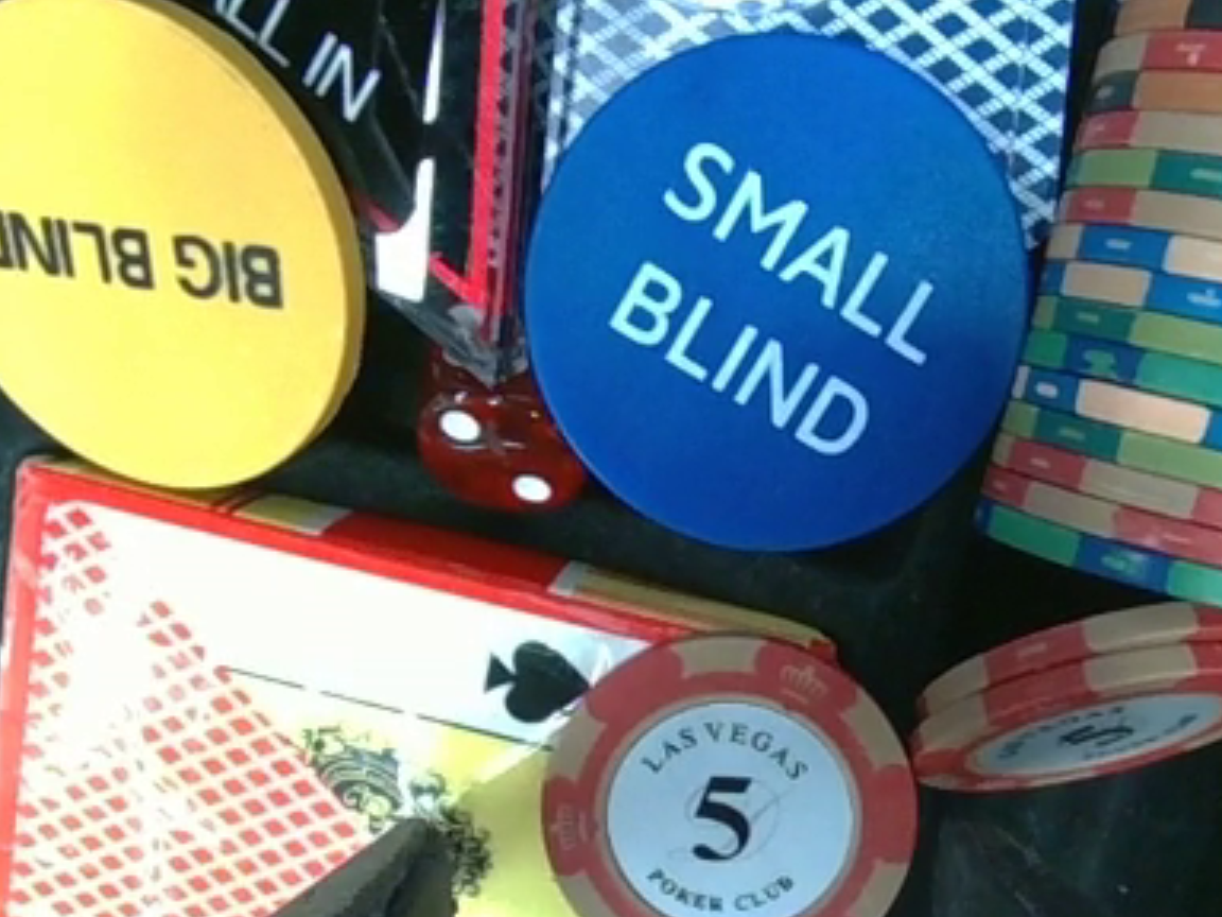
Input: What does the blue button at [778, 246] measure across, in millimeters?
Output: 48
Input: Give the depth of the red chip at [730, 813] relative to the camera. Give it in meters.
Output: 0.144
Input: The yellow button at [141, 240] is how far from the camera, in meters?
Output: 0.130
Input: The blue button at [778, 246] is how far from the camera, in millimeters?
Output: 130
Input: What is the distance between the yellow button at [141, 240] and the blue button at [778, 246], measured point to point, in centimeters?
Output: 6.1
